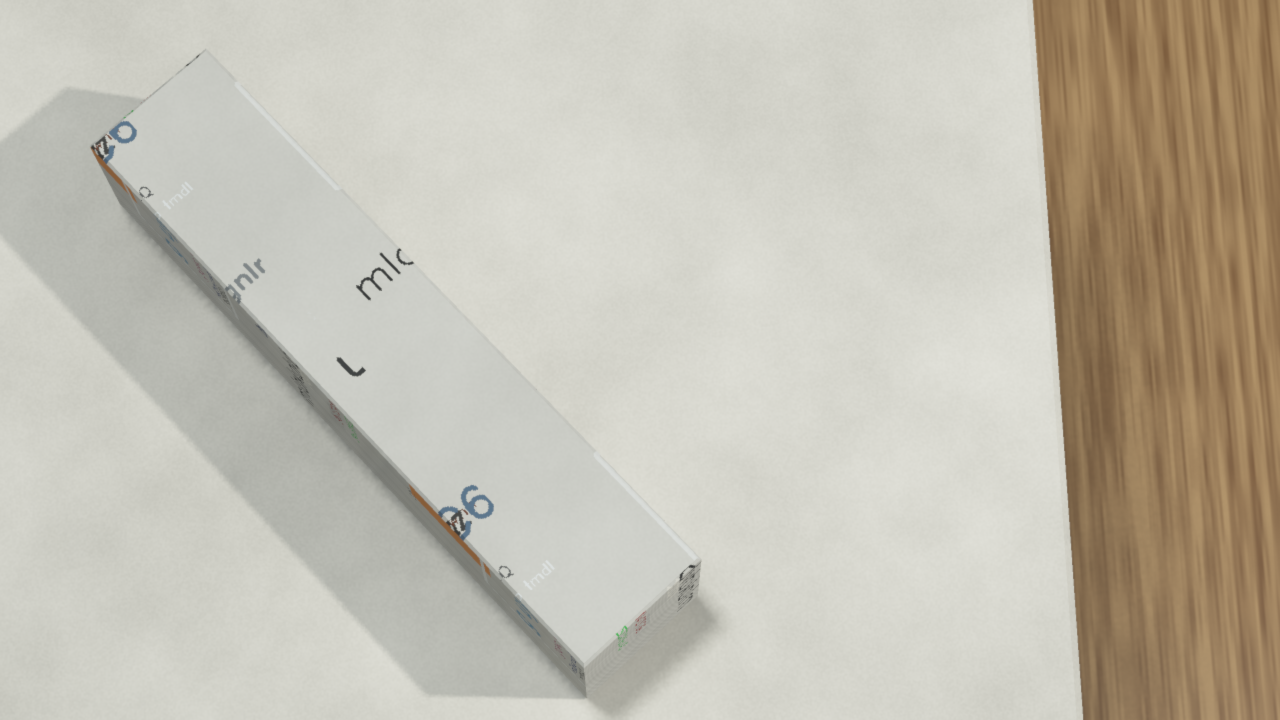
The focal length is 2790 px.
Input: From where the camera is, is pixel (1228,319) the more distant one compared to pixel (283,590)?
Output: Yes.
Input: What's the camera's distance to pixel (303,341)?
Output: 69.9cm.
Input: Any idea how far pixel (1228,319) is from the box at (399,373)?
Output: 107.6cm.
Input: what is distance of the box at (399,373) to the camera
Output: 69.7cm.
Input: Please report the distance between the lens and pixel (330,301).
Output: 70.2cm.
